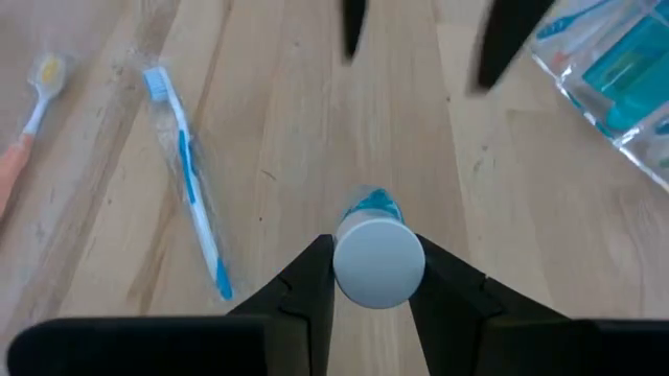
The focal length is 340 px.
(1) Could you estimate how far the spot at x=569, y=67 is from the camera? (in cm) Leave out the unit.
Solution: 27
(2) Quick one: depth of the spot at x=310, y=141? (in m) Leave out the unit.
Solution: 0.24
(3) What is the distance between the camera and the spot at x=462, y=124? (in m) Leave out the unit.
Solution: 0.26
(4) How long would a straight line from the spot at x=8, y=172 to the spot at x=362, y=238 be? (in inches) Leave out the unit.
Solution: 10
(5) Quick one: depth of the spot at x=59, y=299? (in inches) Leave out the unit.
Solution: 7
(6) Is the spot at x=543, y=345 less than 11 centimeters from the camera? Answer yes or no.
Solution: yes
